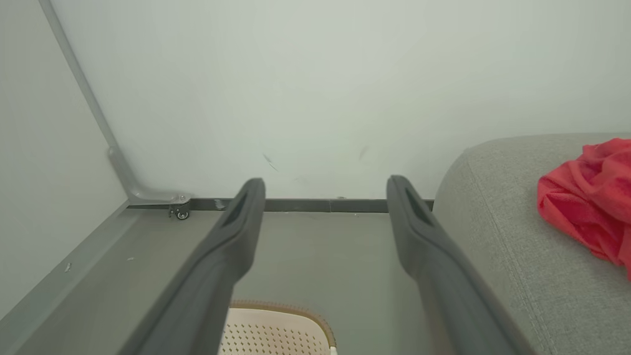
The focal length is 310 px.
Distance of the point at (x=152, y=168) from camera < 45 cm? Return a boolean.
false
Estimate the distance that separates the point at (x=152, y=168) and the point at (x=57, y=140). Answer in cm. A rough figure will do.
26 cm
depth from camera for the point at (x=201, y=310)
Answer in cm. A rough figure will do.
7 cm
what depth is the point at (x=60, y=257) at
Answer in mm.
748 mm
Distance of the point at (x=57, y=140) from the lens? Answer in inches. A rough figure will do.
31 in
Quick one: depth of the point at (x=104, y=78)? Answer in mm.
845 mm
